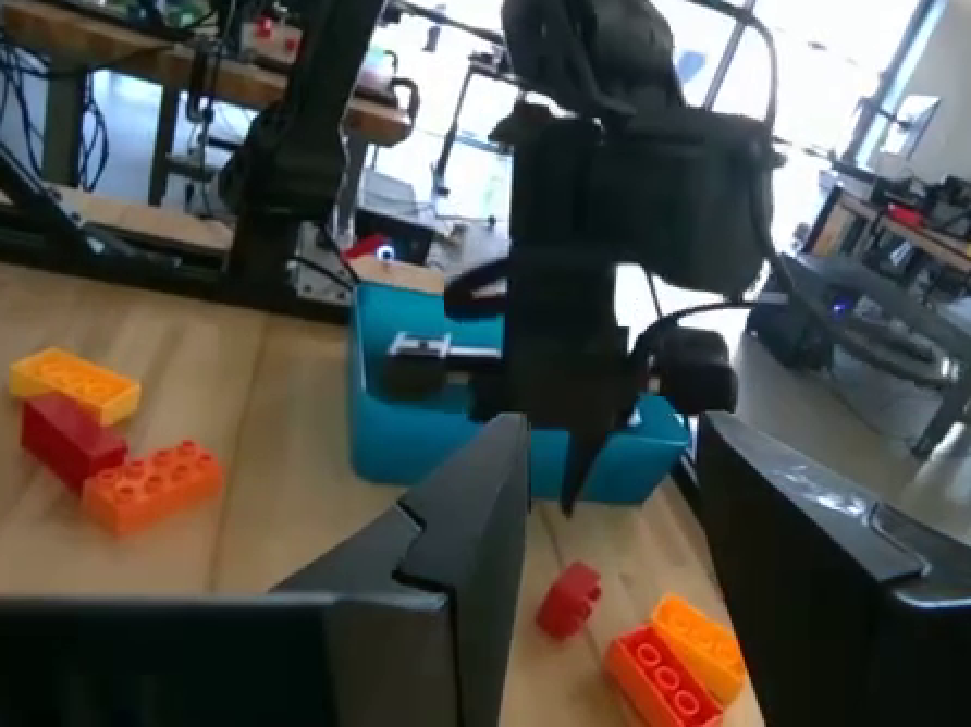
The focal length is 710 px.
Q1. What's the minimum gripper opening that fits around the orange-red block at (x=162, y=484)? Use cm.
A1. 3.5

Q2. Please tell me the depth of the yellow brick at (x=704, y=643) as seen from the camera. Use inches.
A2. 16.5

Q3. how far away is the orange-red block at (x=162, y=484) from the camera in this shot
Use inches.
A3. 15.3

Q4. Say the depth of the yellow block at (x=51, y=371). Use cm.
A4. 43.4

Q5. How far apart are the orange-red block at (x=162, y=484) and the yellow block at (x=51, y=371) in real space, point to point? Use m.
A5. 0.122

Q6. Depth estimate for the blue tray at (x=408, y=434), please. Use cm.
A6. 46.2

